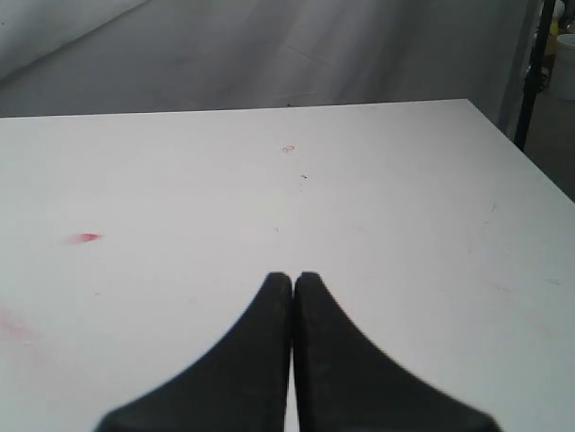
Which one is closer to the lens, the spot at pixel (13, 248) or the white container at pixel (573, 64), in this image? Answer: spot at pixel (13, 248)
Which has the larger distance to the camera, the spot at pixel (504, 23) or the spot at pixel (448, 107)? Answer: spot at pixel (504, 23)
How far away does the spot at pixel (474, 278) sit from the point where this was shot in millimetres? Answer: 381
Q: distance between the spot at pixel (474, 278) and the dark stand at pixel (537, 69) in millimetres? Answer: 707
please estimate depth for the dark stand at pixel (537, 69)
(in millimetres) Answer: 905
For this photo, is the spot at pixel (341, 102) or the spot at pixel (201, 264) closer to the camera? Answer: spot at pixel (201, 264)
